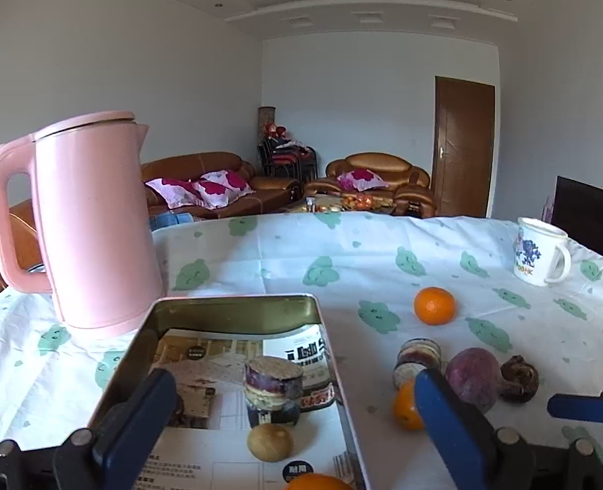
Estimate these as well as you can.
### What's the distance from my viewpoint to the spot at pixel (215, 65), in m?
About 3.411m.

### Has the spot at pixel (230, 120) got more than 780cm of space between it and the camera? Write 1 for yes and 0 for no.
0

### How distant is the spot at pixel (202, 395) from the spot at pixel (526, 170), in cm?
roughly 377.5cm

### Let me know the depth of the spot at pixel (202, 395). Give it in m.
Around 0.208m.

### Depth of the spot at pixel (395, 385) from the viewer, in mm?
About 214mm from the camera.

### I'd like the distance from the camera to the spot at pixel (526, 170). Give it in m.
About 2.744m from the camera.

